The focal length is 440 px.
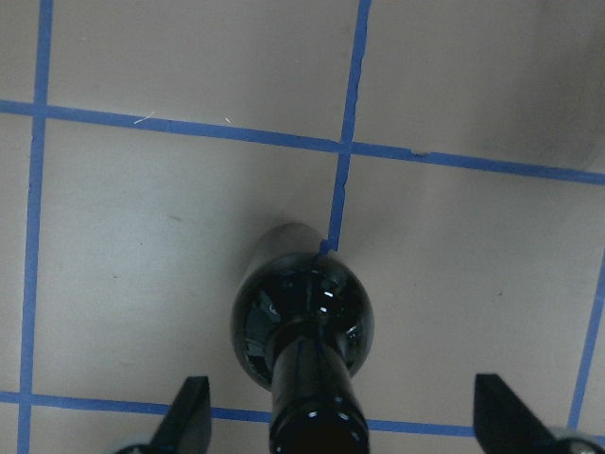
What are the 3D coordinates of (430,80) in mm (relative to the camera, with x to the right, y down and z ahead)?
(100, -118, 354)

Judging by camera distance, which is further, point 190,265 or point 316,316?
point 190,265

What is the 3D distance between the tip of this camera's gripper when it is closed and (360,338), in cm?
5.3

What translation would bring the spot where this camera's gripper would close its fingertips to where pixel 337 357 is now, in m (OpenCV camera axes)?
(0.000, -0.008, 0.006)

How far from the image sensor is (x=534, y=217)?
37.4cm

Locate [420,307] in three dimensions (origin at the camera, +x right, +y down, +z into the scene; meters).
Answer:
(0.098, 0.071, 0.379)

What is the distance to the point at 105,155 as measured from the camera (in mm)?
347

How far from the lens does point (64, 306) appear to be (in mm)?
360

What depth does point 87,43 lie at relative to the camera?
0.335 metres

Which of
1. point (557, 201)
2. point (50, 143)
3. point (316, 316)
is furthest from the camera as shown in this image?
point (557, 201)

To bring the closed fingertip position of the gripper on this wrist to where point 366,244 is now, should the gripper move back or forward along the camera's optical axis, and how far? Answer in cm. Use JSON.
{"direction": "forward", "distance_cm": 20.8}

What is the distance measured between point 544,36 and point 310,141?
0.209m

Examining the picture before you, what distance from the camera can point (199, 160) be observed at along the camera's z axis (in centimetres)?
35.1

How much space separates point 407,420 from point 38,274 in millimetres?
339

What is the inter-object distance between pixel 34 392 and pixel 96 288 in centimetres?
10.6

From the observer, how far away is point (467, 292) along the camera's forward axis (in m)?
0.379

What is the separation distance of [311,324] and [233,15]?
0.852 ft

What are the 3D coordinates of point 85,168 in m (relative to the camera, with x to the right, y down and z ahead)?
(-0.176, -0.046, 0.347)

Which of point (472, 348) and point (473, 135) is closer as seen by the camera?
point (473, 135)

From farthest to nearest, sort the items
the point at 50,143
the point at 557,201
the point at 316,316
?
the point at 557,201
the point at 50,143
the point at 316,316

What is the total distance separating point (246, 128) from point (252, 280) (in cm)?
17.0

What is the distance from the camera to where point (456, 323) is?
1.255 ft

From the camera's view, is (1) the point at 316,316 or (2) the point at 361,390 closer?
(1) the point at 316,316

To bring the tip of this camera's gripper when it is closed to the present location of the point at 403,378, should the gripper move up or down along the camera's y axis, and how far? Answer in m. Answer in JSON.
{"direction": "down", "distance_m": 0.076}

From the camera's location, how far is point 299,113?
0.351 m

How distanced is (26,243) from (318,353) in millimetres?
297

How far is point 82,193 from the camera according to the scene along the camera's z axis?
0.349 m
